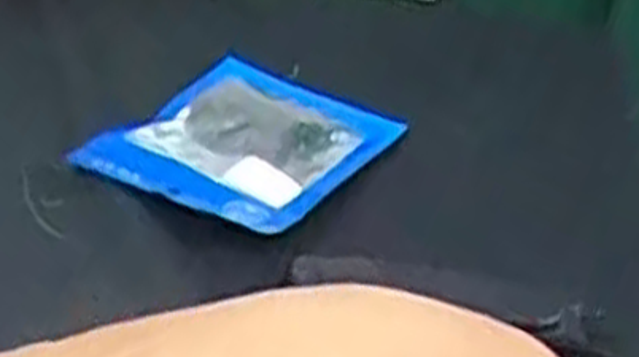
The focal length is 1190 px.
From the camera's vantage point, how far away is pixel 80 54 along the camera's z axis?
58.1cm

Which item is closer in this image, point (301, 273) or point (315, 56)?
point (301, 273)

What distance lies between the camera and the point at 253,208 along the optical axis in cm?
48.1

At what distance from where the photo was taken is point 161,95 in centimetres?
58.0

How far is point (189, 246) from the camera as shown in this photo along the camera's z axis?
455 millimetres

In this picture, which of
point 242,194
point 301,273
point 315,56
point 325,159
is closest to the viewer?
point 301,273

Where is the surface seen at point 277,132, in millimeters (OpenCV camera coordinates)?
(-19, -21, 545)

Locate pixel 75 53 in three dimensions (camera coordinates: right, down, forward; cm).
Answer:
(-12.0, -6.2, 58.1)

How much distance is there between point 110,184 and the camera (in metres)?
0.484

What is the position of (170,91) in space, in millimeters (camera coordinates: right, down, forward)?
(-74, -43, 586)

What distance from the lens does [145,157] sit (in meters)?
0.498

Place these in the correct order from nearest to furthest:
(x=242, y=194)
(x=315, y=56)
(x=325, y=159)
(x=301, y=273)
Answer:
(x=301, y=273), (x=242, y=194), (x=325, y=159), (x=315, y=56)

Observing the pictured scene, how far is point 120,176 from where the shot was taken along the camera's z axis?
0.485 metres

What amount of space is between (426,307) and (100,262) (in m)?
0.212

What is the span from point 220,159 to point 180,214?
0.061 metres

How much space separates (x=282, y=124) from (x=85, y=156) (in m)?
0.096

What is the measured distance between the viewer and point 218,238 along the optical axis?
17.91 inches

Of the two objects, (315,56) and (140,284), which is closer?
(140,284)

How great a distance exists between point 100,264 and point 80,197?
4.0 centimetres

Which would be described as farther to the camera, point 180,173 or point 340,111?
point 340,111

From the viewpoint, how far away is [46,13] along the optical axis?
0.606 meters

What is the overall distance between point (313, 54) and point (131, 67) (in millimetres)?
194

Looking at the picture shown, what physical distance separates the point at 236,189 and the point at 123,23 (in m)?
0.164
